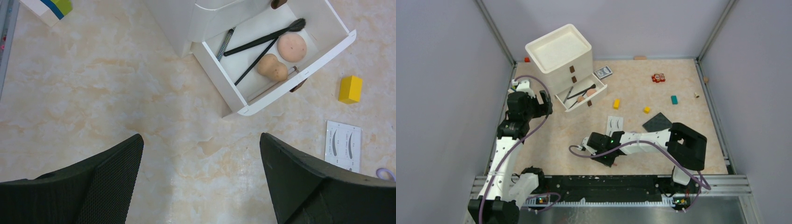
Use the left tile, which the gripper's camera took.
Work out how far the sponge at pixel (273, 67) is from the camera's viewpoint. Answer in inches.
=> 13.3 inches
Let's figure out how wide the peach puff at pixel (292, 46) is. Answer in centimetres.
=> 5.7 centimetres
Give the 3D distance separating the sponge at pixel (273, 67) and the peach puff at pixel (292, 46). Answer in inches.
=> 3.3 inches
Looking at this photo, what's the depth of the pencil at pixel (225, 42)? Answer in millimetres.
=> 365 millimetres
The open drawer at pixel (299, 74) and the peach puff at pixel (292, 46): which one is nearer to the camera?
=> the open drawer
